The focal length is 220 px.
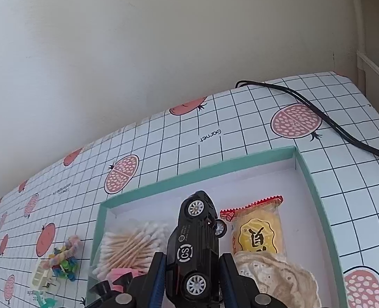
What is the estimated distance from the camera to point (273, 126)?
0.836 ft

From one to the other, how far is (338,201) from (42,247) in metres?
0.452

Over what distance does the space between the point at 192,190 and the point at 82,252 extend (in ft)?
0.595

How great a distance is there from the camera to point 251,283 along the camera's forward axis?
0.081m

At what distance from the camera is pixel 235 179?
21.5 centimetres

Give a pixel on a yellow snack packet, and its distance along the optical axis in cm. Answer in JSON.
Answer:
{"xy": [258, 239], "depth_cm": 14.5}

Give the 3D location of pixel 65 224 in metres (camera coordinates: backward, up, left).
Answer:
(-0.308, -0.109, 0.213)

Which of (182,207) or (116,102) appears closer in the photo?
(182,207)

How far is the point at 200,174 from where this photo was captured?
8.59 inches

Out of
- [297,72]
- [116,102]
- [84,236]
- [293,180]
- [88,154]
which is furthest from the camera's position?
[116,102]

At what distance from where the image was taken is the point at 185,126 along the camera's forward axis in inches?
12.83

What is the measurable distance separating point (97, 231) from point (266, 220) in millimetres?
186

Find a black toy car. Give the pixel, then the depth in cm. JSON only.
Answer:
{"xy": [196, 253], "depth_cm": 9.8}

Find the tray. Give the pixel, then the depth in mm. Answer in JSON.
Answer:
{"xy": [204, 172], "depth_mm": 216}

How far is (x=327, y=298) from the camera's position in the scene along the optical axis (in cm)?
11.0

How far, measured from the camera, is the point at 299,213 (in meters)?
0.168

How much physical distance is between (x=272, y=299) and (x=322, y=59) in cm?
43.7

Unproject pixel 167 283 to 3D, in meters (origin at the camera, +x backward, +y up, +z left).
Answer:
(-0.096, -0.067, 0.012)

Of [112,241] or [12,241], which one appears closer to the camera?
[112,241]

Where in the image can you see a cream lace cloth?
(274, 281)

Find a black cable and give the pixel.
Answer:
(357,143)

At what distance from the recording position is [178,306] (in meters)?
0.088
